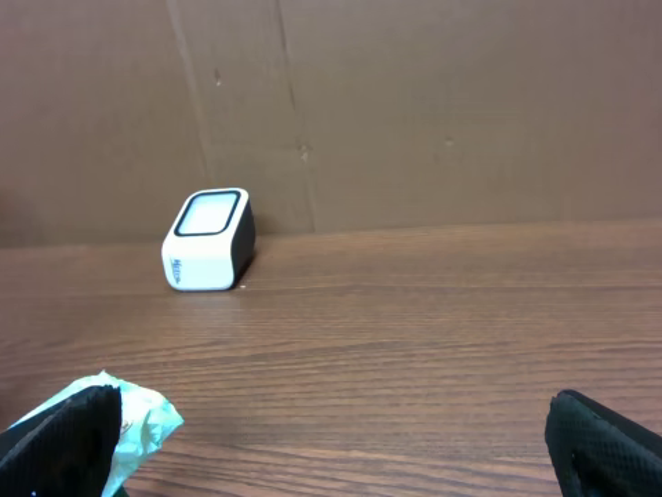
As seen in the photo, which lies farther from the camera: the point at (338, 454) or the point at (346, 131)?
The point at (346, 131)
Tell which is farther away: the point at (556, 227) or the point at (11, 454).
The point at (556, 227)
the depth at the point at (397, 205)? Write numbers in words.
Sixty-two centimetres
